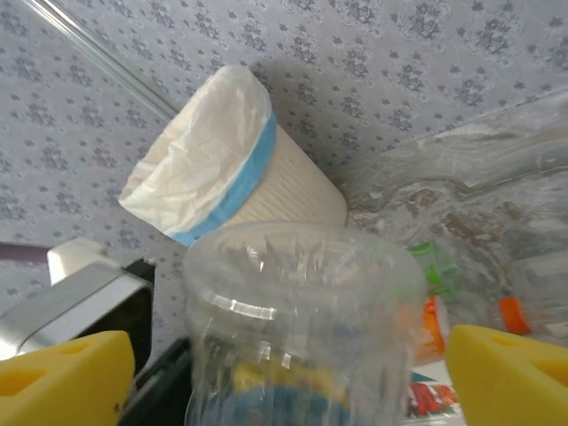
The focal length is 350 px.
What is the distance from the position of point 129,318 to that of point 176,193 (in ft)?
1.124

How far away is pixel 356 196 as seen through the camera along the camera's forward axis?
2.031ft

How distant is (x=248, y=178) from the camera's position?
1.519 ft

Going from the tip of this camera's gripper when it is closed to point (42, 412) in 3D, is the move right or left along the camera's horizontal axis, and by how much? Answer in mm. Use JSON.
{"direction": "left", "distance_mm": 45}

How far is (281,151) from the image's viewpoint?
0.513 meters

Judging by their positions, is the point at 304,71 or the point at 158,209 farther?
the point at 304,71

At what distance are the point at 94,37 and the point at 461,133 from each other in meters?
0.715

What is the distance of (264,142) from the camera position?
1.566ft

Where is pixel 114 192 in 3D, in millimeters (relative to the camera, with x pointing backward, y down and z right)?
(-705, -43, -348)

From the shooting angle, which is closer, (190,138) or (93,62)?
(190,138)

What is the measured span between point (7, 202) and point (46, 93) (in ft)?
0.717

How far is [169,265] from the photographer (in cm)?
75.0

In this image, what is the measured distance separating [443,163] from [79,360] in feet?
1.728

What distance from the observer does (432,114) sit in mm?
557

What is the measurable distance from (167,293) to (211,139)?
0.435 metres

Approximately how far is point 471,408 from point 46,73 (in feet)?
2.694

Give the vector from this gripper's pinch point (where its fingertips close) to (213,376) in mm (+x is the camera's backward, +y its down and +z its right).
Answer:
(-57, 36, -32)

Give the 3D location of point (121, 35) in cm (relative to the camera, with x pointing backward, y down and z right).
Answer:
(-67.5, -34.9, -32.3)

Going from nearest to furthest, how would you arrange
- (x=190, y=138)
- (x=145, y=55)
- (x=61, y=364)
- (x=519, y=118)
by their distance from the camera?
(x=61, y=364) → (x=190, y=138) → (x=519, y=118) → (x=145, y=55)

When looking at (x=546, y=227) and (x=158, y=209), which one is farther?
(x=158, y=209)

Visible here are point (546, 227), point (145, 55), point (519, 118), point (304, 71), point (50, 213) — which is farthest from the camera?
point (145, 55)

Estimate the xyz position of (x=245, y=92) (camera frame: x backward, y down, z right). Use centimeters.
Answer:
(-46.4, -16.2, -5.3)

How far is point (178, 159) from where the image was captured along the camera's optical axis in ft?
1.379

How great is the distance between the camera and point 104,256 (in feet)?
0.417

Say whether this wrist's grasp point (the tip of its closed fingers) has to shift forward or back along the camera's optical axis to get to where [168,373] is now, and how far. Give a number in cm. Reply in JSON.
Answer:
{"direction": "forward", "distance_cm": 6.0}

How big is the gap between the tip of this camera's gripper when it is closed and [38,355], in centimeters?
5.8

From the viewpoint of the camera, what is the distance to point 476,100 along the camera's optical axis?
0.511 metres
